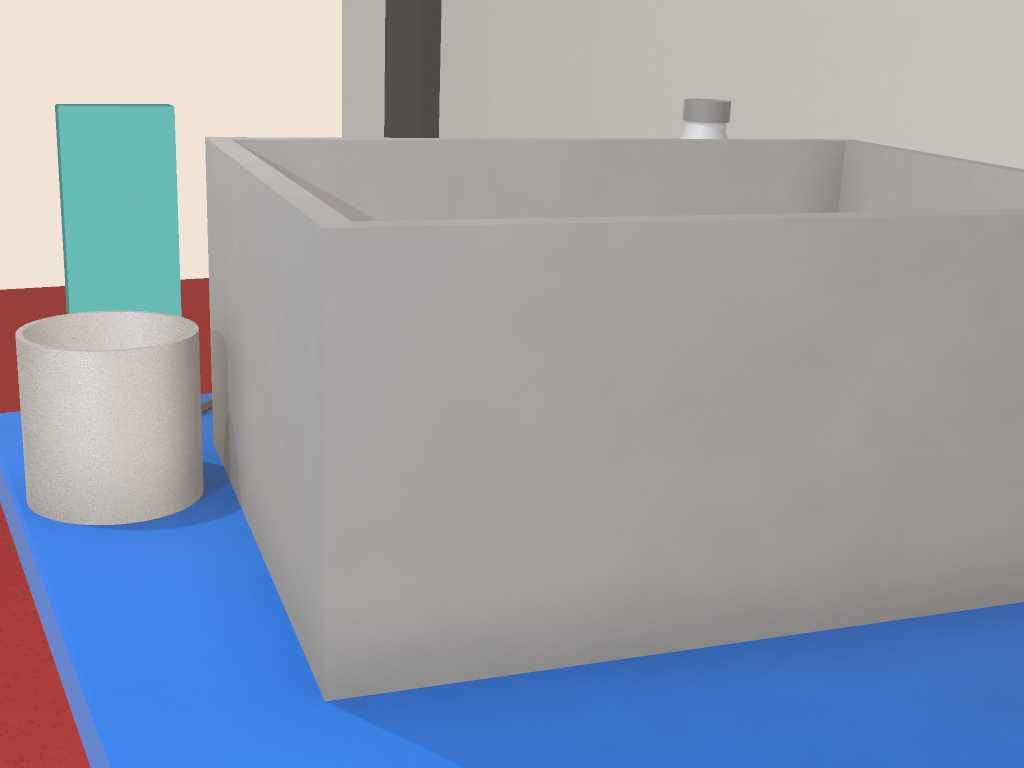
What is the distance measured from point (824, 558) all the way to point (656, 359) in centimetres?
11.9

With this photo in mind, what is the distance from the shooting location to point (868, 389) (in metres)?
0.512

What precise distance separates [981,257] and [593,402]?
0.557 feet

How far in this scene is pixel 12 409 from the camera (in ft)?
11.456

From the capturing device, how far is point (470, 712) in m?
0.464

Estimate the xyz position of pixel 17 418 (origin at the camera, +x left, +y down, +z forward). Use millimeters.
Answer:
(290, 20, 768)

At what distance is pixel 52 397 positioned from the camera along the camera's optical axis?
1.977 ft

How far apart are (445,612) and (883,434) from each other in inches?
7.42

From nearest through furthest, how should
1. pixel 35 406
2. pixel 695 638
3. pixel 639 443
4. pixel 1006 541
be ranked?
pixel 639 443 → pixel 695 638 → pixel 1006 541 → pixel 35 406

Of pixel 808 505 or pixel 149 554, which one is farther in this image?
pixel 149 554

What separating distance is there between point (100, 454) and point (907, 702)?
369 mm

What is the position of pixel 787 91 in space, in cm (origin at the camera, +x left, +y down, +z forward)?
(-91.1, -96.7, 433.5)

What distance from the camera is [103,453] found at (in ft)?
1.994

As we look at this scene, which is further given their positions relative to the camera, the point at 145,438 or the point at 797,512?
the point at 145,438

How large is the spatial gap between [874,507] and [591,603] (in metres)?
0.126

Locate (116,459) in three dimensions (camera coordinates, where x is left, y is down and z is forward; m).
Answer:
(0.184, 0.035, 0.610)

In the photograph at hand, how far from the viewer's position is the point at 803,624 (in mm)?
533

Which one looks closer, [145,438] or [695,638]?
[695,638]

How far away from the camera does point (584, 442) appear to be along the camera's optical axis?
476 mm

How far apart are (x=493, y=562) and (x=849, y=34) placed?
3.989 m

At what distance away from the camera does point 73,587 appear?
1.807ft

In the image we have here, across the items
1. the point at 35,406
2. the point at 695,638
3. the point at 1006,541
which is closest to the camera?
the point at 695,638

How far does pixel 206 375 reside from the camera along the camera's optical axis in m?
3.878
